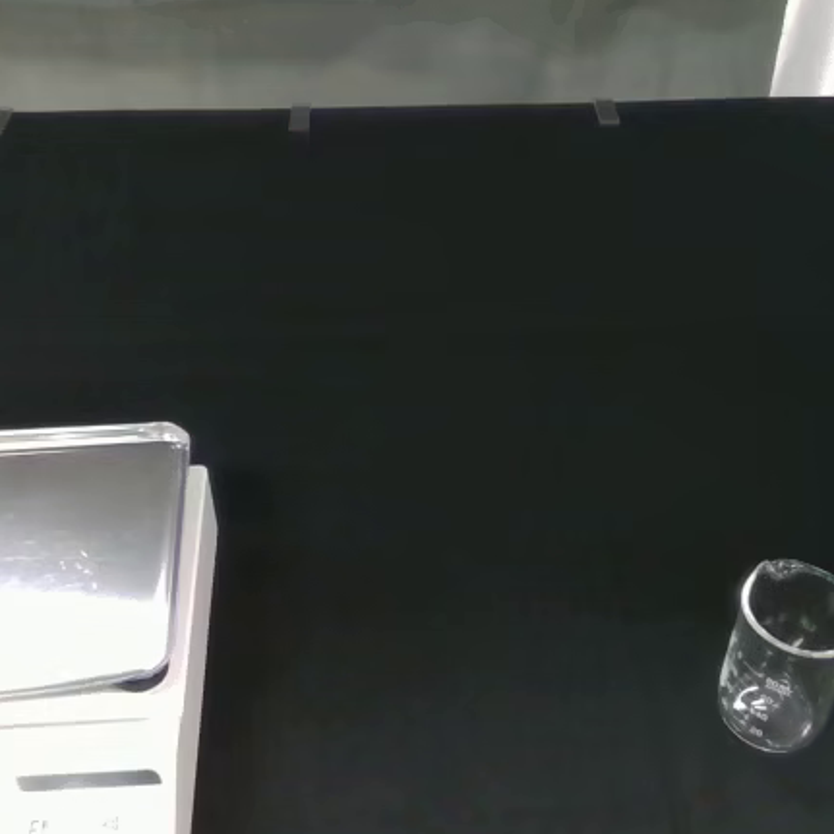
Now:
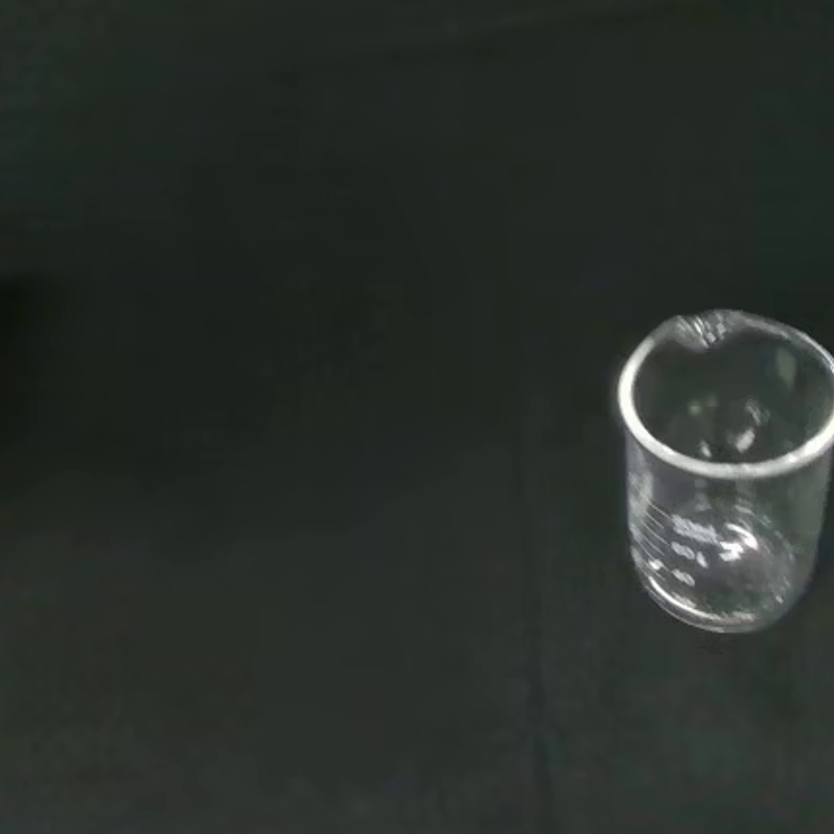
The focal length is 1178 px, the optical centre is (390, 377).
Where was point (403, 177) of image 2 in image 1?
[527, 429]
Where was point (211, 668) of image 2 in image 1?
[455, 754]
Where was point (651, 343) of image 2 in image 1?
[756, 571]
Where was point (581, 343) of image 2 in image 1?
[667, 562]
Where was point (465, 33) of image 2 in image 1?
[556, 328]
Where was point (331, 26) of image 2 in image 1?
[457, 307]
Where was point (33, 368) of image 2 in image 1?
[285, 539]
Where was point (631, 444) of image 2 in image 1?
[744, 633]
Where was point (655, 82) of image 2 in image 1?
[693, 384]
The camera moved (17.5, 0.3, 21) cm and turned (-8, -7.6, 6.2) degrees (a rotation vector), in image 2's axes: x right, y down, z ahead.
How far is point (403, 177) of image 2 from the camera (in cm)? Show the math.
Same point in image 1: (527, 429)
Lens distortion: small
With the camera's turn undone = (527, 429) rotated by (8, 7.6, -6.2) degrees = (686, 239)
Parallax in x = 686 − 403 = 283 px
Pixels from centre = 686 − 390 = 296 px
Depth = (focal length × move right − pixels from centre × move ahead) / parallax = (1178 × 17.5 − 296 × 21) / 283 = (20615 − 6216) / 283 = 14399 / 283 = 50.9 cm
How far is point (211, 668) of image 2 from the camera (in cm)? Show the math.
Same point in image 1: (455, 754)
Lens distortion: small
With the camera's turn undone = (455, 754) rotated by (8, 7.6, -6.2) degrees = (640, 567)
Parallax in x = 640 − 211 = 429 px
Pixels from centre = 640 − 390 = 250 px
Depth = (focal length × move right − pixels from centre × move ahead) / parallax = (1178 × 17.5 − 250 × 21) / 429 = (20615 − 5250) / 429 = 15365 / 429 = 35.8 cm
